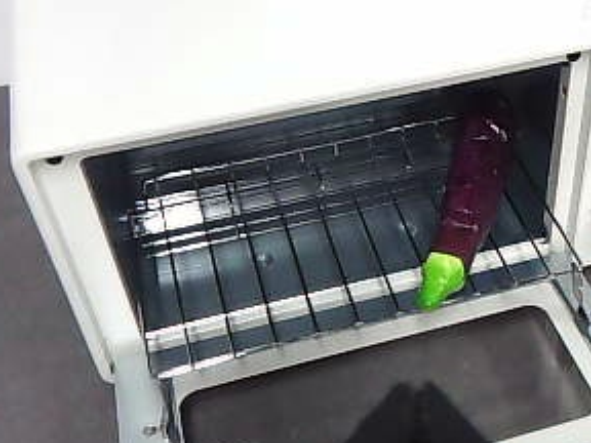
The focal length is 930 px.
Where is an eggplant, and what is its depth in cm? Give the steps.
Position in the image: (483, 154)
Endpoints: (444, 198), (496, 211)
Apparent size = √((496 - 444)² + (211 - 198)²) = 54 px
Actual size ≈ 3.1 cm
Distance = focal length × actual size / apparent size = 930 × 3.1 / 54 = 53.4 cm
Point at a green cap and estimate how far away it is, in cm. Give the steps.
Position in the image: (442, 271)
Endpoints: (437, 307), (447, 255)
Apparent size = √((447 - 437)² + (307 - 255)²) = 53 px
Actual size ≈ 3.0 cm
Distance = focal length × actual size / apparent size = 930 × 3.0 / 53 = 52.6 cm
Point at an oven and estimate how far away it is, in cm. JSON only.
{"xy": [241, 91], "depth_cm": 45.0}
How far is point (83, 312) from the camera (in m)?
0.496
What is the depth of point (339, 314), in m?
0.573
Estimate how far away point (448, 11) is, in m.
0.501
